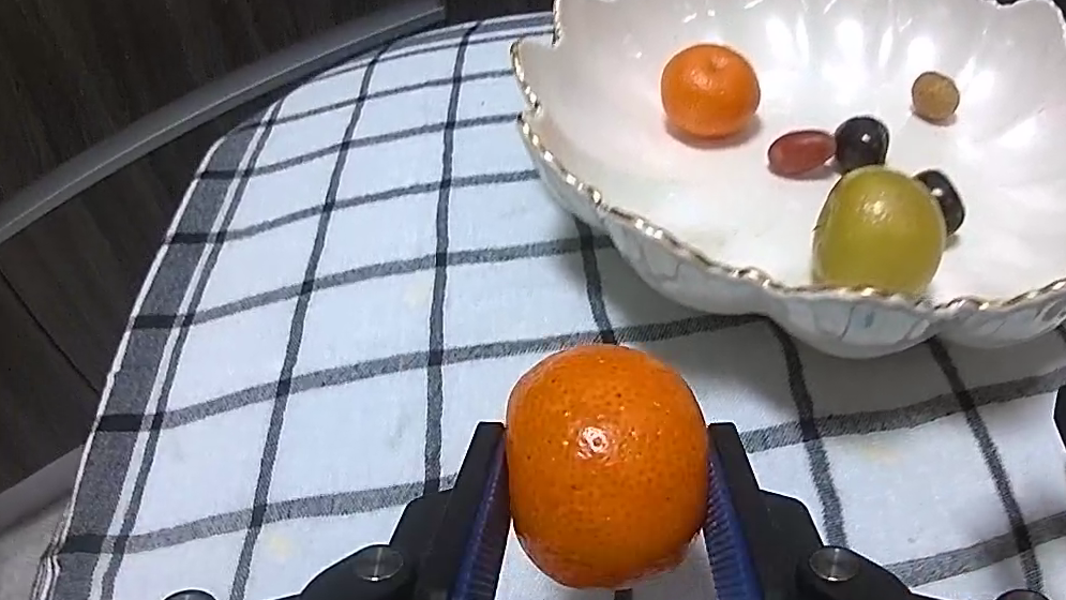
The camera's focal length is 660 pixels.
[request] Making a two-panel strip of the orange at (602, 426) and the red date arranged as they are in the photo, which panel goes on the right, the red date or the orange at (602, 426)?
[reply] The red date.
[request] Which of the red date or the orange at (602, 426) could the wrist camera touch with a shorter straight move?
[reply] The orange.
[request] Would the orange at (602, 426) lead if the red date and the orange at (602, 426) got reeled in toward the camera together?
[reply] Yes.
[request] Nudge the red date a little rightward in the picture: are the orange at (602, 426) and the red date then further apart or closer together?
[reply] Further apart.
